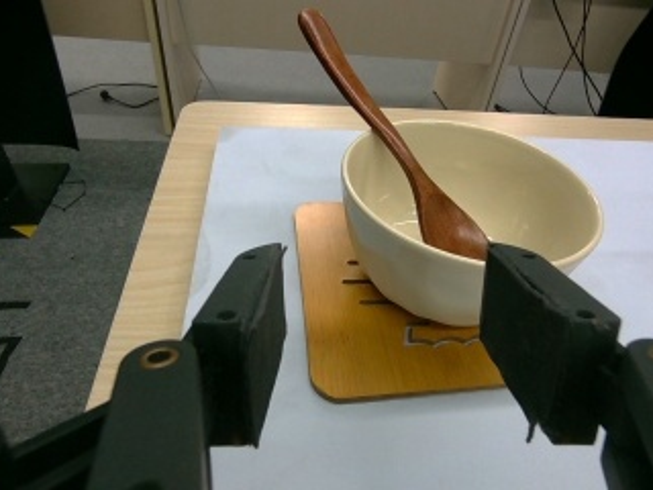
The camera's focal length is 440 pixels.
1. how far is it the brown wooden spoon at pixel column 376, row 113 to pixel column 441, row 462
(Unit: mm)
167mm
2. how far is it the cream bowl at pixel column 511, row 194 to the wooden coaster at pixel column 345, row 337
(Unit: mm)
126mm
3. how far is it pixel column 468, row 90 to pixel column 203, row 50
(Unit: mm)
1406mm
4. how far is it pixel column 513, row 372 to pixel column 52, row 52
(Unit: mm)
1332mm
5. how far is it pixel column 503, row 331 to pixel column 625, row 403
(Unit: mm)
30mm
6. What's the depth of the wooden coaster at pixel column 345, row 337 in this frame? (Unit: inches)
8.4in
